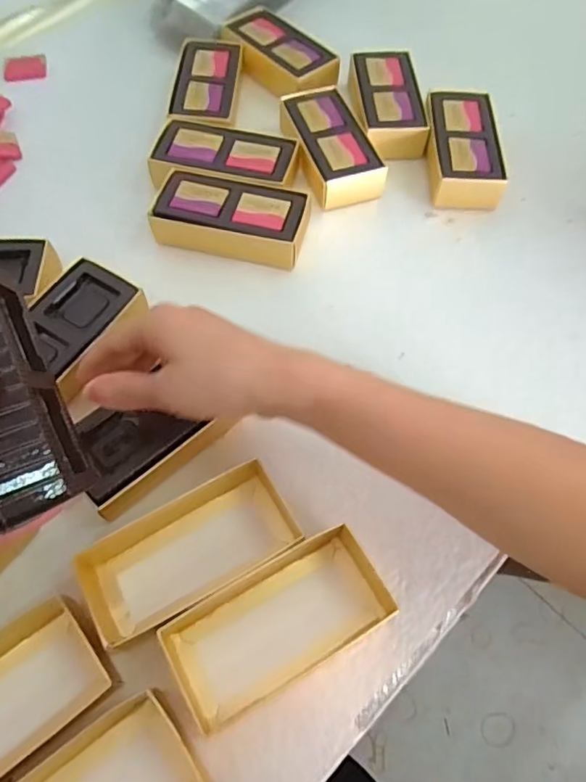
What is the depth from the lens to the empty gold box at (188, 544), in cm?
32.4
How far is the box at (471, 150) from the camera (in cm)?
47.9
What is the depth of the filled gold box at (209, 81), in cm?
51.3
